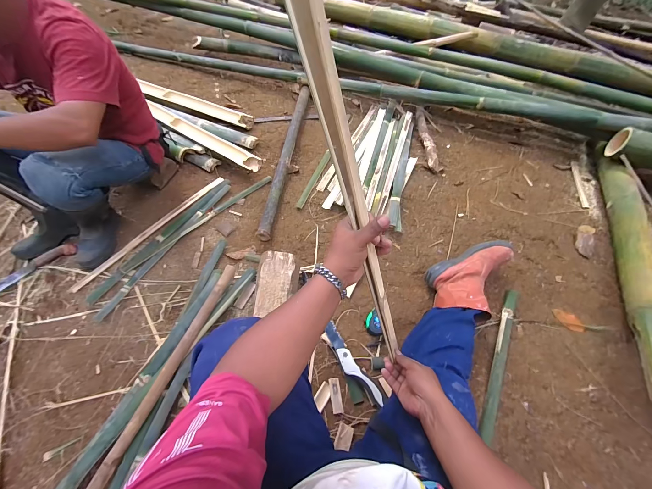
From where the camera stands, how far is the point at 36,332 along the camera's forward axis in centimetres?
89.4

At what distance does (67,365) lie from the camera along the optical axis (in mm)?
862

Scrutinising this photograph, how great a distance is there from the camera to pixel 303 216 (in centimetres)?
110.8

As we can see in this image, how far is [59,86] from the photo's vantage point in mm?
681

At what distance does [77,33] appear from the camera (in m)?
0.667

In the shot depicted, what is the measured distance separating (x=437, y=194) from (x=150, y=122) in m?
1.141

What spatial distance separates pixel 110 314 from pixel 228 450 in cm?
93.9

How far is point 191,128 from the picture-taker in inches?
53.12

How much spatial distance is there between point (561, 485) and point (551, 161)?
1.357 meters

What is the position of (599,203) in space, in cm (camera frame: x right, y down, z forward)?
(119.4, -17.7, 120.5)

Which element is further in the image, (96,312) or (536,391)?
(96,312)

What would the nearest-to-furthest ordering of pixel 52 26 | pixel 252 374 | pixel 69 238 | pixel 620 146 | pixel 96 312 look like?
pixel 252 374, pixel 52 26, pixel 96 312, pixel 69 238, pixel 620 146

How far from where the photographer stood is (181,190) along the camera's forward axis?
122.7cm

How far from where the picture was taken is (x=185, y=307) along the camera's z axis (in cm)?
90.6

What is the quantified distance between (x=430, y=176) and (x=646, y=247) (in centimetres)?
76.7

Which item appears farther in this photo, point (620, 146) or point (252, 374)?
point (620, 146)

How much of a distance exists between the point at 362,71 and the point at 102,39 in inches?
53.07

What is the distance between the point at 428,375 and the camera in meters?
0.516

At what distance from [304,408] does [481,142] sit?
5.102ft

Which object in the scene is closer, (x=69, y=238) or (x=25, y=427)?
(x=25, y=427)

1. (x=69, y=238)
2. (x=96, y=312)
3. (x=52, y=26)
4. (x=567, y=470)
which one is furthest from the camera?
(x=69, y=238)

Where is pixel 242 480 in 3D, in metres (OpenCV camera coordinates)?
(-0.070, 0.199, 0.233)

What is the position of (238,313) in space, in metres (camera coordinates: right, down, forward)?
(-0.294, 0.234, 0.930)
